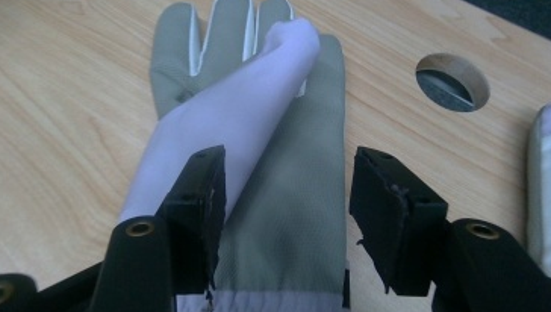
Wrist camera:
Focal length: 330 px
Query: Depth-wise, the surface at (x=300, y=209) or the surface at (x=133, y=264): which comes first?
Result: Looks like the surface at (x=133, y=264).
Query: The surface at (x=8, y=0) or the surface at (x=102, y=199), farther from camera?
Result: The surface at (x=8, y=0) is the farther one.
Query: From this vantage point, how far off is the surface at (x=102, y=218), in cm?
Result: That's 15.9 centimeters.
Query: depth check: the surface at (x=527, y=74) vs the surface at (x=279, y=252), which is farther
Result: The more distant is the surface at (x=527, y=74).
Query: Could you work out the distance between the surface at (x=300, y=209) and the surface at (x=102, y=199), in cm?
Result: The distance is about 10.3 centimeters.
